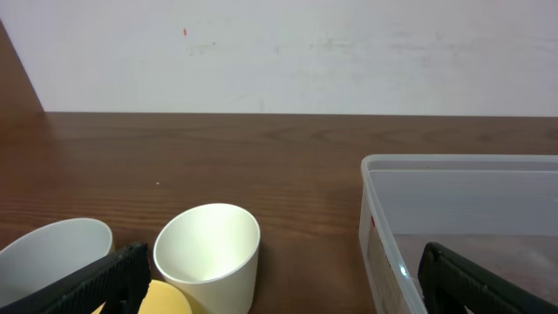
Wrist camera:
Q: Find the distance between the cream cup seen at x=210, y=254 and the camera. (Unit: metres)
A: 0.252 m
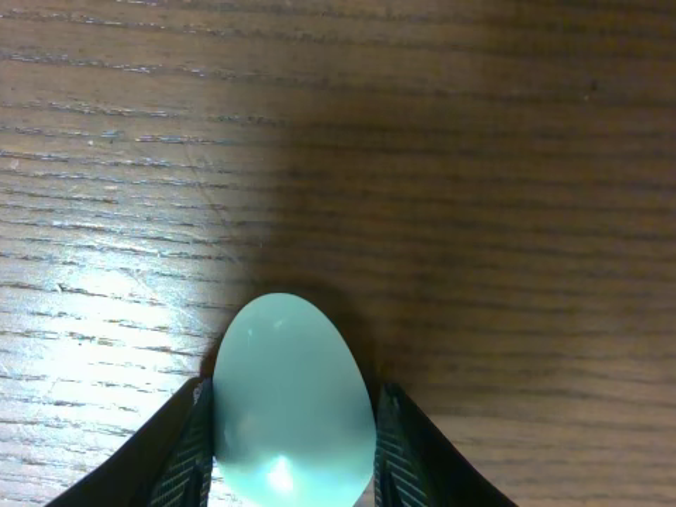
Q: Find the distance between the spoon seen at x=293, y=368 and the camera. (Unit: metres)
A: 0.086 m
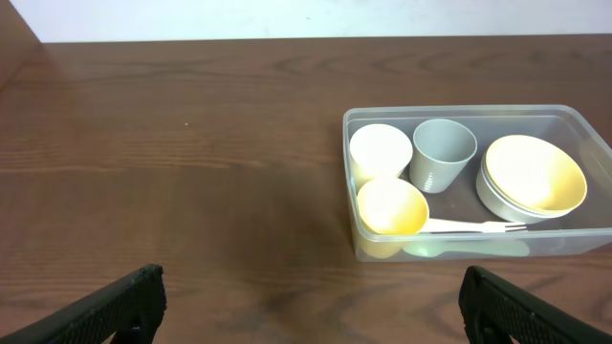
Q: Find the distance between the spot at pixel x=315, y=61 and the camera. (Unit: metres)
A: 0.621 m
